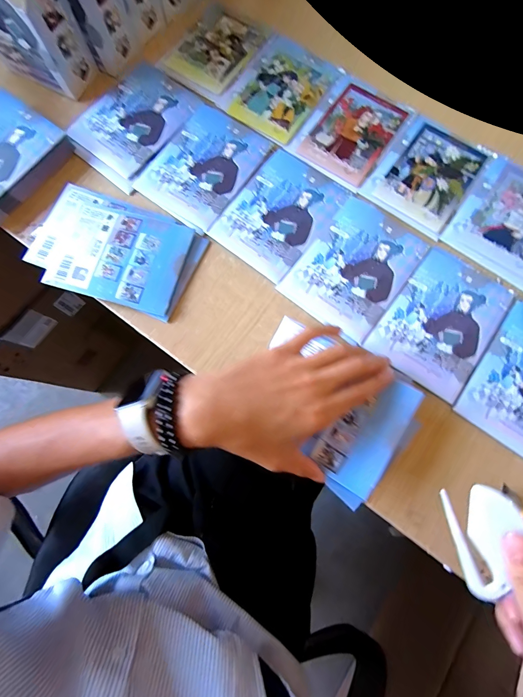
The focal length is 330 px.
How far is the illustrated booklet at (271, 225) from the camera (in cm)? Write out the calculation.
Edge pixels: (316, 170), (243, 261)
Physical span ~ 13.6 cm
Apparent span = sqrt((316 - 243)**2 + (261 - 170)**2) = 117 px
Depth = focal length * physical span / apparent span = 330 * 13.6 / 117 = 38.4 cm
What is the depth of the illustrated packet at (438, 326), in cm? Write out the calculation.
Edge pixels: (477, 271), (407, 375)
Physical span ~ 13.3 cm
Apparent span = sqrt((477 - 407)**2 + (375 - 271)**2) = 125 px
Depth = focal length * physical span / apparent span = 330 * 13.3 / 125 = 35.1 cm
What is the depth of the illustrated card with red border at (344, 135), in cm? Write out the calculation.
Edge pixels: (375, 94), (325, 171)
Physical span ~ 11.4 cm
Apparent span = sqrt((375 - 325)**2 + (171 - 94)**2) = 92 px
Depth = focal length * physical span / apparent span = 330 * 11.4 / 92 = 40.9 cm
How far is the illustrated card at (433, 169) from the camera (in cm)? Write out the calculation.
Edge pixels: (451, 134), (397, 217)
Physical span ~ 11.9 cm
Apparent span = sqrt((451 - 397)**2 + (217 - 134)**2) = 99 px
Depth = focal length * physical span / apparent span = 330 * 11.9 / 99 = 39.7 cm
